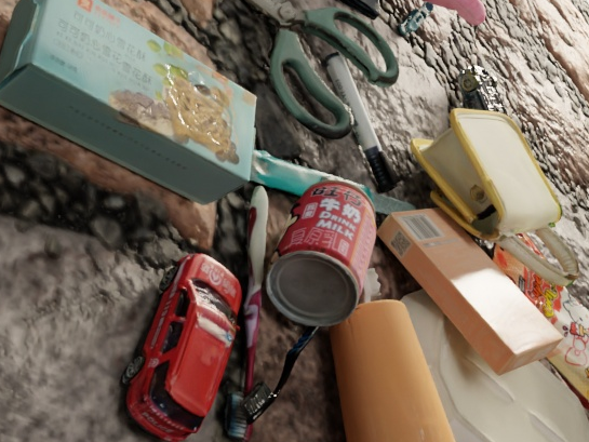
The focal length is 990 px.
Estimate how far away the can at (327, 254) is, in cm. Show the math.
Endpoints: (347, 182), (303, 326)
True size ~ 10.7 cm
Size in pixels = sqrt((347 - 303)**2 + (326 - 182)**2) = 151 px
Depth = focal length * true size / size in pixels = 990 * 10.7 / 151 = 70.2 cm
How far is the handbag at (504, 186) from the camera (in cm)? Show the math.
Endpoints: (457, 107), (557, 286)
True size ~ 18.7 cm
Size in pixels = sqrt((557 - 457)**2 + (286 - 107)**2) = 205 px
Depth = focal length * true size / size in pixels = 990 * 18.7 / 205 = 90.3 cm
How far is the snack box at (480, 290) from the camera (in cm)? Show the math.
Endpoints: (397, 212), (535, 361)
True size ~ 16.8 cm
Size in pixels = sqrt((535 - 397)**2 + (361 - 212)**2) = 203 px
Depth = focal length * true size / size in pixels = 990 * 16.8 / 203 = 81.9 cm
